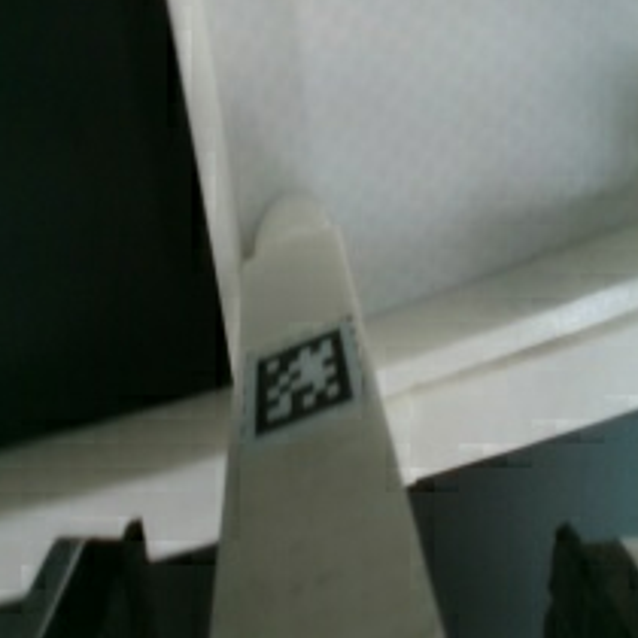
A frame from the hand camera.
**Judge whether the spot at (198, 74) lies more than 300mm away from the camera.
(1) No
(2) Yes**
1

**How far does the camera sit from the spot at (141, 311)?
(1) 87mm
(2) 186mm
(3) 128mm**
2

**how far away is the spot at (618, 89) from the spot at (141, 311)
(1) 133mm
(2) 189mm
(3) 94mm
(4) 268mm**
2

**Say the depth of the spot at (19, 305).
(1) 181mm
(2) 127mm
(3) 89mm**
1

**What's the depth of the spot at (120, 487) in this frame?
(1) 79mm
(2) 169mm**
2

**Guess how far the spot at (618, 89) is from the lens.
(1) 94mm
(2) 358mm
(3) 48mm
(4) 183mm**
4

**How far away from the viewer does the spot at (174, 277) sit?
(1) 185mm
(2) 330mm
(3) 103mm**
1

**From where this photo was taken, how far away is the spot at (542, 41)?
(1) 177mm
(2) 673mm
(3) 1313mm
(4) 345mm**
1

